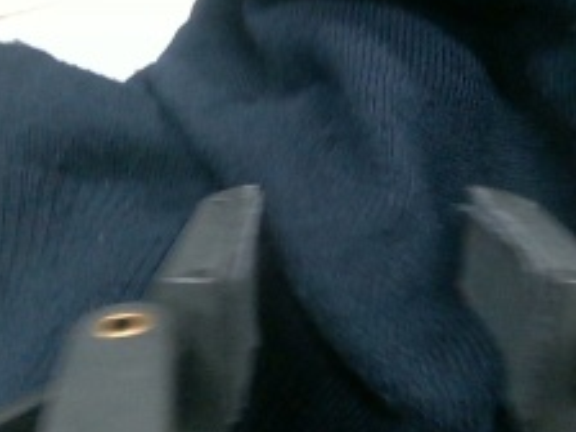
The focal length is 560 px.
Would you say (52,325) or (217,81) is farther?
(217,81)

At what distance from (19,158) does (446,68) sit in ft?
0.303

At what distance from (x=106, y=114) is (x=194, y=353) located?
8.1cm

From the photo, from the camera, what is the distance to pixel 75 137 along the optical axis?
0.128 meters

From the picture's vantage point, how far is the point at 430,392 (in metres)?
0.091

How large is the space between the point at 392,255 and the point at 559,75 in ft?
0.151

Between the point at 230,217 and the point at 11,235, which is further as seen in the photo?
the point at 11,235

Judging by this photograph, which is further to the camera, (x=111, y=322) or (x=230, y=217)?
(x=230, y=217)

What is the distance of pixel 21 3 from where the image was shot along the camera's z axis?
32.5 cm

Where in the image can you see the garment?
[546,73]

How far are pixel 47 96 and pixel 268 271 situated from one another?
0.073 m

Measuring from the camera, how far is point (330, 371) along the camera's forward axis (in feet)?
0.323

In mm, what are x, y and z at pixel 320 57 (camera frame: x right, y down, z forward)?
(7, -34, 120)

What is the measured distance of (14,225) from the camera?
120 millimetres

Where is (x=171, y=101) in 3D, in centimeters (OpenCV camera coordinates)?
(-3.0, -2.9, 14.6)

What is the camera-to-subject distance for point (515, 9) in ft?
0.347

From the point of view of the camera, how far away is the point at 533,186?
110mm

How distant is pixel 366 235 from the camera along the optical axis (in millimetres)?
104
